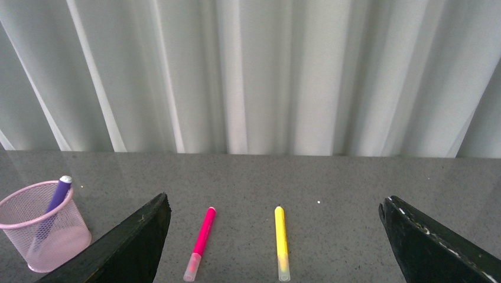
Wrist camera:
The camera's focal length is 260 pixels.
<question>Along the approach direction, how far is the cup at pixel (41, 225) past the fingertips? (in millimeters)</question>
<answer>Roughly 162 mm ahead of the tips.</answer>
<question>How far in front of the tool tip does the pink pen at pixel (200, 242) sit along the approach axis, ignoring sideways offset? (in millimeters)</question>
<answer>The pink pen at pixel (200, 242): 195 mm.</answer>
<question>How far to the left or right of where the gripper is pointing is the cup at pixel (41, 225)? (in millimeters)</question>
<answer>284 mm left to line up with the cup at pixel (41, 225).</answer>
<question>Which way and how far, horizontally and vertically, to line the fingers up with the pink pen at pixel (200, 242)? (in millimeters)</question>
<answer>You'd go 88 mm left and 265 mm down.</answer>
